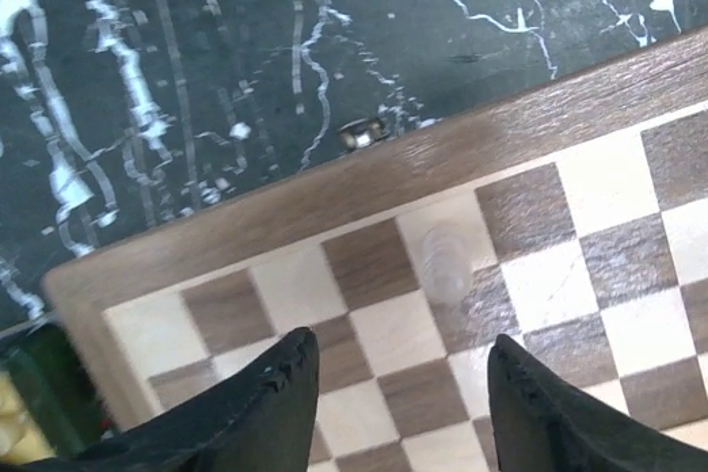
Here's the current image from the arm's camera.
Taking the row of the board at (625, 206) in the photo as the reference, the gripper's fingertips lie below it.
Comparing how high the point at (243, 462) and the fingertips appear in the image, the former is lower.
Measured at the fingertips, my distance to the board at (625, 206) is 11.0 centimeters.
